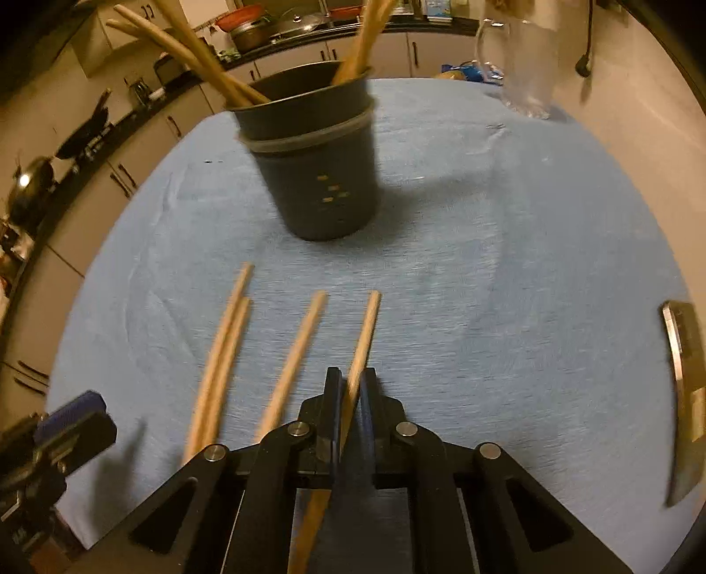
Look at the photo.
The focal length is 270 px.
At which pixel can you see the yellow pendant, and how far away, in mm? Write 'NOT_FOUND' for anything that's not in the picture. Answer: NOT_FOUND
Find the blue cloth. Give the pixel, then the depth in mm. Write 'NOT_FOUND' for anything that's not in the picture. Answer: (508,309), 132 millimeters
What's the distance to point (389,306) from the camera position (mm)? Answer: 146 millimeters
